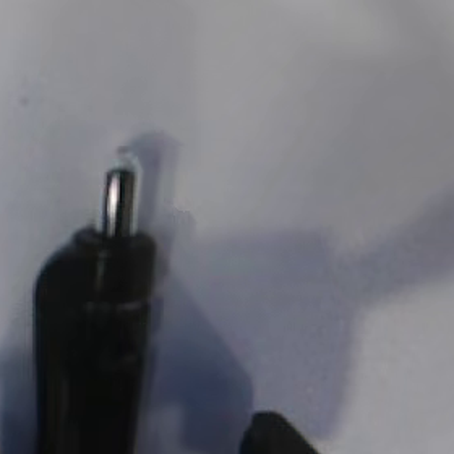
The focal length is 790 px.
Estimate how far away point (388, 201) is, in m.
0.110
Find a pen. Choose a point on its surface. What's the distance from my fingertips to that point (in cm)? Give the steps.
Where the fingertips would meet: pixel (107, 437), depth ≈ 12.1 cm
Pen: pixel (91, 302), depth ≈ 10.4 cm
Ahead = object depth - fingertip depth = 10.4 - 12.1 = -1.7 cm
Right of the fingertips ≈ -0.2 cm
Down from the fingertips ≈ -2.1 cm
Total distance = sqrt(ahead^2 + right^2 + down^2) = sqrt((-1.7)^2 + (-0.2)^2 + (-2.1)^2) = 2.7 cm
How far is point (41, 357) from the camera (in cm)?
10.7
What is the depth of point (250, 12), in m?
0.102
